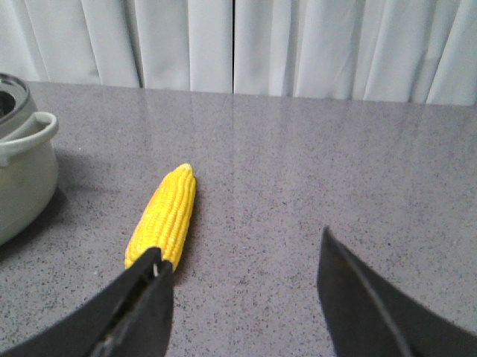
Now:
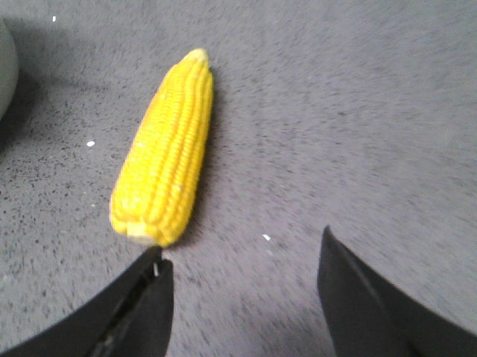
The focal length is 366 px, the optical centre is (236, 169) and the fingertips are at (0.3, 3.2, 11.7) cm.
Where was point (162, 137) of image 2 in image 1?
[162, 210]
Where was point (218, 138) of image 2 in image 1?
[198, 219]
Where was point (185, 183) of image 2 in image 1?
[177, 238]
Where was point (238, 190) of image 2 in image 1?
[212, 251]
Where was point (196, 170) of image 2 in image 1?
[184, 232]
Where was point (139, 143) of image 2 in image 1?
[147, 215]
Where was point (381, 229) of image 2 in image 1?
[310, 270]
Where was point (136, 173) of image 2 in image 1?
[145, 231]
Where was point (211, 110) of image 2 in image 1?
[194, 200]
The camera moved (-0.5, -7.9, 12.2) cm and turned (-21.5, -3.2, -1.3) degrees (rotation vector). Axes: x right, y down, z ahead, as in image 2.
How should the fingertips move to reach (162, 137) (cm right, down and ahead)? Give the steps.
Match in image 1: (162, 210)
Lens distortion: small
Corrected for the turn = (162, 210) rotated by (21.5, 3.2, 1.3) degrees = (182, 69)
Parallax in y = 69 - 137 = -68 px
Pixels from centre = 69 - 169 = -100 px
Depth = (focal length * move down - pixels from centre * move ahead) / parallax = (366 * (-7.9) - (-100) * 12.2) / (-68) = (-2891.4 - (-1220)) / (-68) = -1671.4 / (-68) = 24.6 cm
Right of the camera = (x - centre x) * depth / focal length = (162 - 236) * 24.6 / 366 = -5.0 cm
Down from the camera = (y - centre y) * depth / focal length = (137 - 169) * 24.6 / 366 = -2.2 cm
Offset = (right, down, depth) - fingertips = (-5.0, -2.2, 24.6) - (0.3, 3.2, 11.7) = (-5.3, -5.4, 12.9) cm
Between the fingers? no
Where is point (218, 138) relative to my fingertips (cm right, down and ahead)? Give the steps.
Match in image 1: (198, 219)
Lens distortion: small
Corrected for the turn = (198, 219) rotated by (21.5, 3.2, 1.3) degrees = (219, 79)
Parallax in y = 79 - 138 = -59 px
Pixels from centre = 79 - 169 = -90 px
Depth = (focal length * move down - pixels from centre * move ahead) / parallax = (366 * (-7.9) - (-90) * 12.2) / (-59) = (-2891.4 - (-1098)) / (-59) = -1793.4 / (-59) = 30.4 cm
Right of the camera = (x - centre x) * depth / focal length = (218 - 236) * 30.4 / 366 = -1.5 cm
Down from the camera = (y - centre y) * depth / focal length = (138 - 169) * 30.4 / 366 = -2.6 cm
Offset = (right, down, depth) - fingertips = (-1.5, -2.6, 30.4) - (0.3, 3.2, 11.7) = (-1.8, -5.8, 18.7) cm
Between the fingers? no
